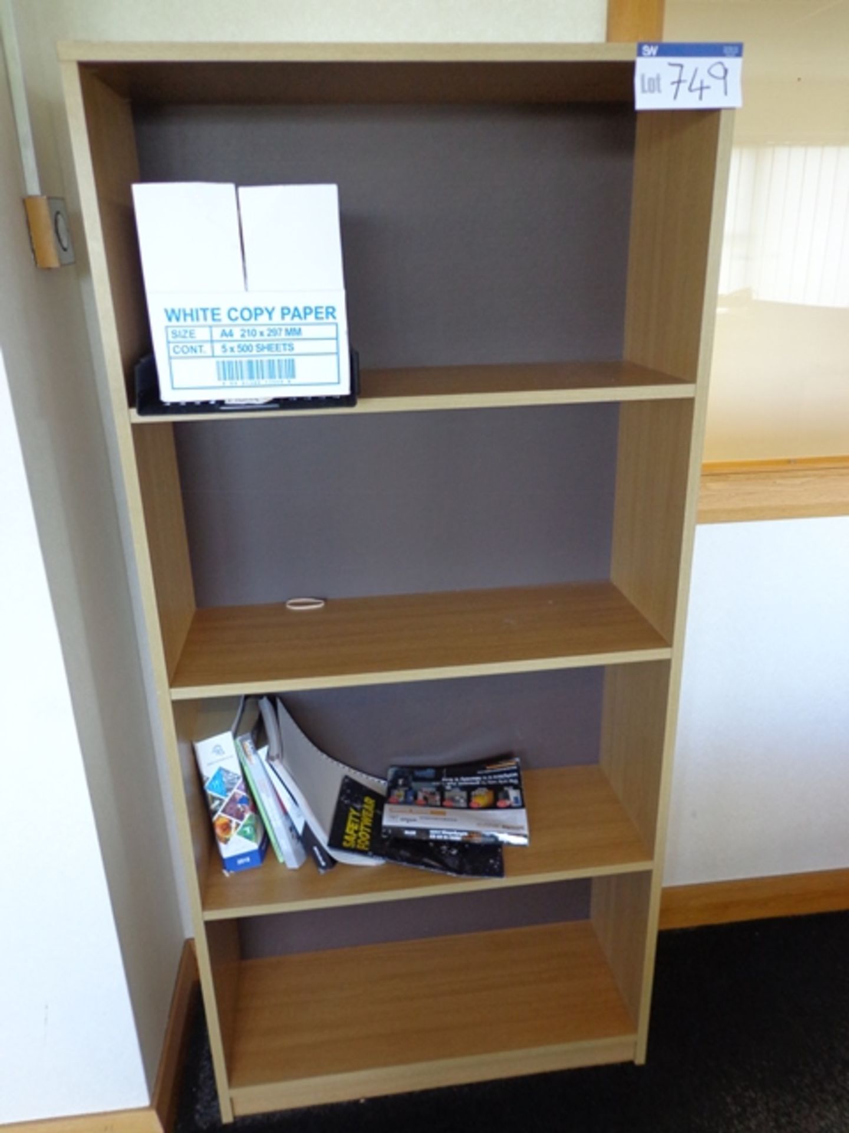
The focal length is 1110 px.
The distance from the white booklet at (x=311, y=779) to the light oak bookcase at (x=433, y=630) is 34 centimeters.
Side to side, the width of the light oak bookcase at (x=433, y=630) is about 83 centimeters.
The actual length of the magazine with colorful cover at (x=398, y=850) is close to 29 centimeters.
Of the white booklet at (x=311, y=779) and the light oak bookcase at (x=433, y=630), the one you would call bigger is the light oak bookcase.
